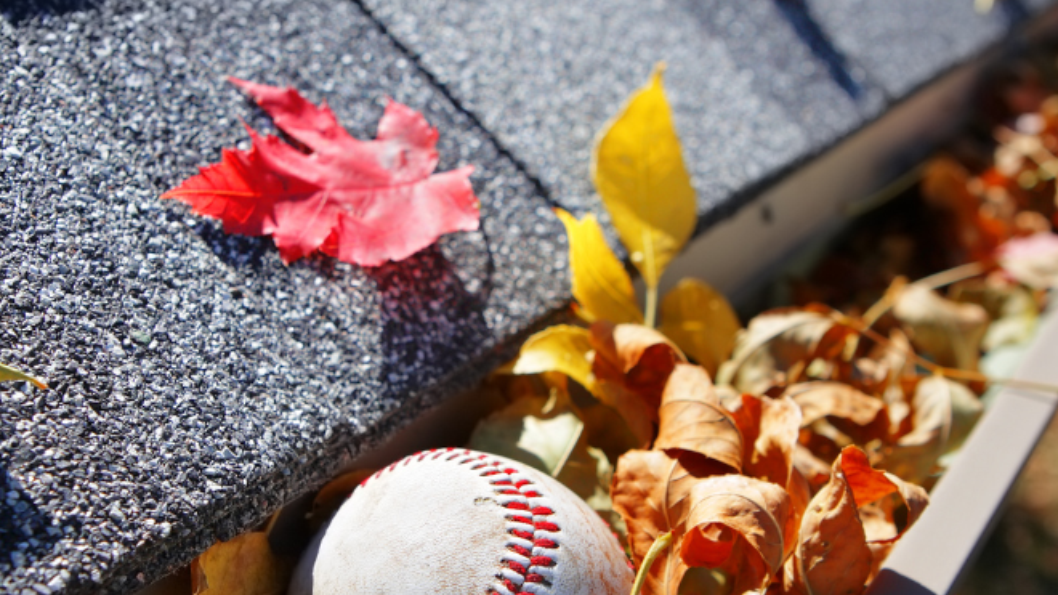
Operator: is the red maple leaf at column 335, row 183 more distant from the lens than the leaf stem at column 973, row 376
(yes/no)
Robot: no
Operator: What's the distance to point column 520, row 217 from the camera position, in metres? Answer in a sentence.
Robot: Its depth is about 0.373 m.
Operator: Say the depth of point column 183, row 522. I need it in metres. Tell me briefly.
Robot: 0.287 m, roughly.
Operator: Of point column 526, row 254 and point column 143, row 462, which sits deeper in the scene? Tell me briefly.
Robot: Probably point column 526, row 254.
